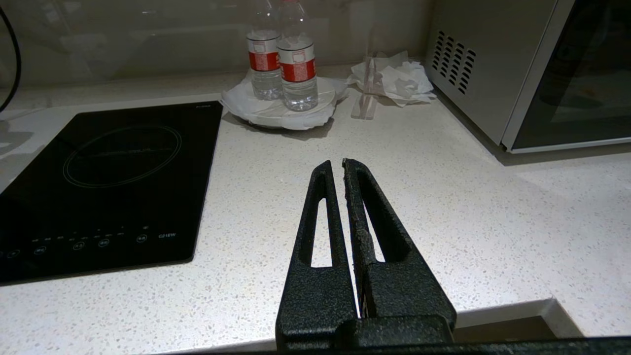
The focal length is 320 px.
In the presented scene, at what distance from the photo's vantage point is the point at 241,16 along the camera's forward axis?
2.186 ft

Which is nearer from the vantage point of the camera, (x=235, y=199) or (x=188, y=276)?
(x=188, y=276)

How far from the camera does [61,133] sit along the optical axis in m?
0.61

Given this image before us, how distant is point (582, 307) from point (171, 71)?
32.02 inches

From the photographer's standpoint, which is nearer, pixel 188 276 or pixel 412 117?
pixel 188 276

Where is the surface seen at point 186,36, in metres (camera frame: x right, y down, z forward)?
(-0.277, -0.302, 0.677)

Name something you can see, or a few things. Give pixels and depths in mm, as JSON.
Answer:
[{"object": "counter", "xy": [443, 196], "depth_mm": 458}]

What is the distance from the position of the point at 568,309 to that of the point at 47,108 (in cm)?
97.9

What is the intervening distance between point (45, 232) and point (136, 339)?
222 millimetres

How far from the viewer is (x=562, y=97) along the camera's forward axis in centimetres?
44.4

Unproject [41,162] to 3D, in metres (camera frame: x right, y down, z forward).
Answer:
(-0.468, -0.027, 0.539)

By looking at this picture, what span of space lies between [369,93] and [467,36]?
8.42 inches

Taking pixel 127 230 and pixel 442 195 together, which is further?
pixel 442 195

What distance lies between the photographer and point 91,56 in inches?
26.64

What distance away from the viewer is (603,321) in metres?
0.32

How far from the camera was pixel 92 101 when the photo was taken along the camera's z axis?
0.71 m

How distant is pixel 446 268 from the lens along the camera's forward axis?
0.37 meters

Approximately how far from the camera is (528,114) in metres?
0.45
